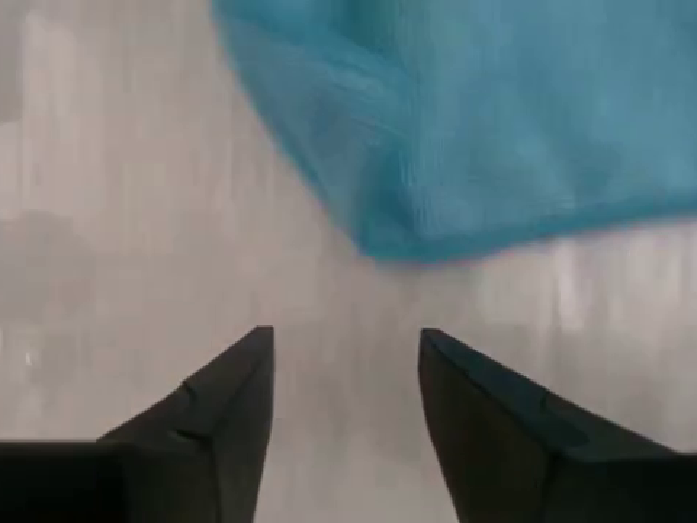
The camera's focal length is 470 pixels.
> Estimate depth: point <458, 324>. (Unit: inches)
It's 5.4 inches away.
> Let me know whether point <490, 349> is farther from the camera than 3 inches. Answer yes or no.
yes
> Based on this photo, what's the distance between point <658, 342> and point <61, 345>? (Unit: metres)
It's about 0.182 metres.
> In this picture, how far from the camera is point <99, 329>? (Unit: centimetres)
The depth is 15.3 centimetres.
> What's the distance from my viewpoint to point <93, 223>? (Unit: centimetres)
That's 15.6 centimetres.
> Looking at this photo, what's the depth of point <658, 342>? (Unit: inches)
About 5.1 inches from the camera.
